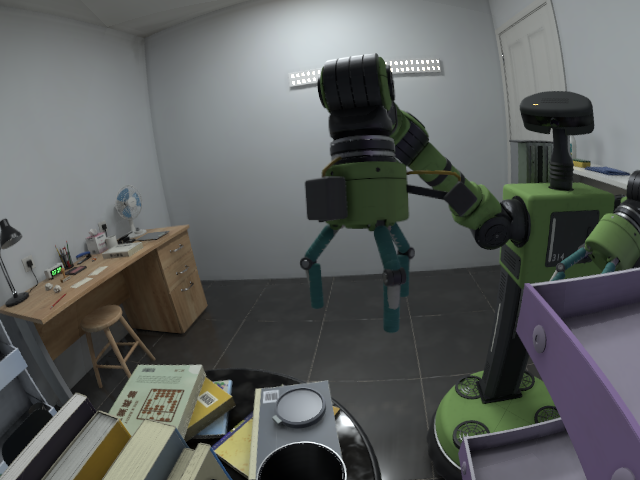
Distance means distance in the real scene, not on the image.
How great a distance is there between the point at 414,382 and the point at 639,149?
1.544 metres

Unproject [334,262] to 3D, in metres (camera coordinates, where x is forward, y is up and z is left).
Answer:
(2.778, -0.199, -0.128)

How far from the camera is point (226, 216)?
9.142ft

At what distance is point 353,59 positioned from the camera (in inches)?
10.32

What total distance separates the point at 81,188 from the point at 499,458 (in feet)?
8.383

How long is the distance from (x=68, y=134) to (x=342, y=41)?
2.173m

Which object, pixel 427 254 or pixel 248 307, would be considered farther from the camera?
pixel 427 254

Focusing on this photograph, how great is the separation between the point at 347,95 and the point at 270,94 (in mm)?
2394

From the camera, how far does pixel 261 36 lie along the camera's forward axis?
2209 millimetres

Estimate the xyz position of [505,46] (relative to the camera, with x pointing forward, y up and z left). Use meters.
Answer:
(1.815, 1.494, -1.432)

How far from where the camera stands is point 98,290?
1751 millimetres

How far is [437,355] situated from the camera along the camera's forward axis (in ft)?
5.335

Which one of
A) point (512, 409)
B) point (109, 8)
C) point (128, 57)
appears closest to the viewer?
point (512, 409)

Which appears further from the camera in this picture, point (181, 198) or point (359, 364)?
point (181, 198)

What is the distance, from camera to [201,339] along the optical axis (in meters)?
2.052

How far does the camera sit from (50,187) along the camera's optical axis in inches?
59.23

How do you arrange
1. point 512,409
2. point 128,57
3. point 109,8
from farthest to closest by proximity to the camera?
point 128,57 → point 109,8 → point 512,409

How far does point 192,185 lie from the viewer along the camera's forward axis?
273.5 centimetres

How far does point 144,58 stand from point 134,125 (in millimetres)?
736

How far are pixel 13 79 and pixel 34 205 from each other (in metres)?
0.830

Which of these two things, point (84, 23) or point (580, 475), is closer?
point (580, 475)

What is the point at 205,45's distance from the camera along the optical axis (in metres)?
2.282

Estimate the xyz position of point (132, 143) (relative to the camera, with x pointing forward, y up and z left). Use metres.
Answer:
(2.332, 0.844, 1.641)
